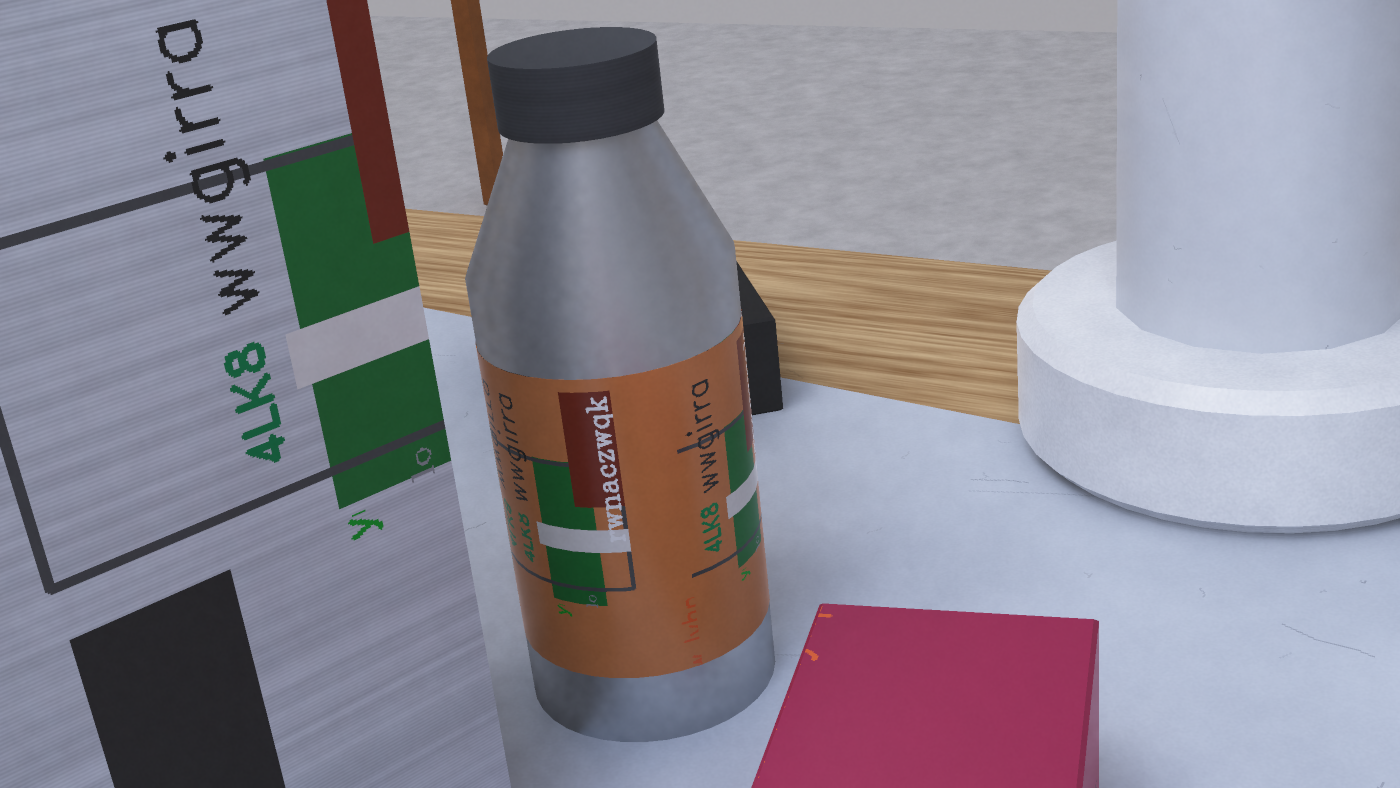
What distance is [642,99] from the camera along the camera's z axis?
285 millimetres

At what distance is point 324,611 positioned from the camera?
24.9cm

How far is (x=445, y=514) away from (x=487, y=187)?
3598 mm

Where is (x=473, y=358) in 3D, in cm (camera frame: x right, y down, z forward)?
(-7.0, -1.1, 50.8)

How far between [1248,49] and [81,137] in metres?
0.241

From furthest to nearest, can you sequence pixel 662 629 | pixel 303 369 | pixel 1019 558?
pixel 1019 558
pixel 662 629
pixel 303 369

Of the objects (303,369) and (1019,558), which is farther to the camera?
(1019,558)

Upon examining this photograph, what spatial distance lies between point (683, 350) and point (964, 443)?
0.493 ft

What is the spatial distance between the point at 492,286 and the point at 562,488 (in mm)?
39

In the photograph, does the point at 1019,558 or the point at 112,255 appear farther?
the point at 1019,558

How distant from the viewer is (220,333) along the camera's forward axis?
226 millimetres

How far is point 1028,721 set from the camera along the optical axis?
24.9 centimetres

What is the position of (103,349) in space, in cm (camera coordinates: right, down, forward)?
(-7.8, -0.6, 21.5)

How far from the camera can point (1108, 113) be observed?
3994 millimetres

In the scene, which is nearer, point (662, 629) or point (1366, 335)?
point (662, 629)

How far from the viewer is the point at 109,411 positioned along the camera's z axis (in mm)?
218

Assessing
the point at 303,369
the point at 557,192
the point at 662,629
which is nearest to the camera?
the point at 303,369

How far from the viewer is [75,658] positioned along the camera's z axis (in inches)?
8.81

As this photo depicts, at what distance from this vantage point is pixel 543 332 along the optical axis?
0.288 meters

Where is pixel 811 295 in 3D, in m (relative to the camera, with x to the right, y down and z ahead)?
(0.036, -0.032, 0.533)

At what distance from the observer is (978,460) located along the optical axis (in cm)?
41.4

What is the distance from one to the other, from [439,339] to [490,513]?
124 mm

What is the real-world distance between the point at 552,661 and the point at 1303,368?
176 mm
